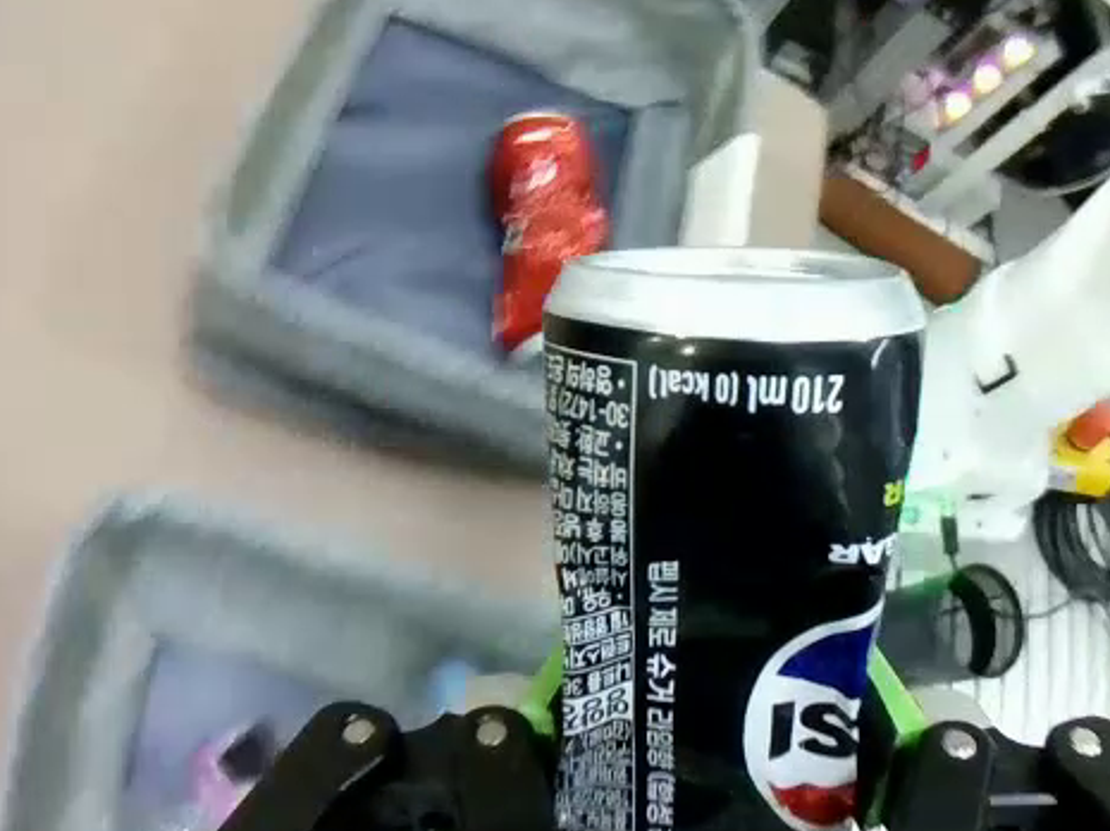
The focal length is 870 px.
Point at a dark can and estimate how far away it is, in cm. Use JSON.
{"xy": [734, 390], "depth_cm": 9.5}
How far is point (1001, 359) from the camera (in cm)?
49.9
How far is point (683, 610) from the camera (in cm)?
10.5
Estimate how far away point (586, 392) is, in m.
0.102
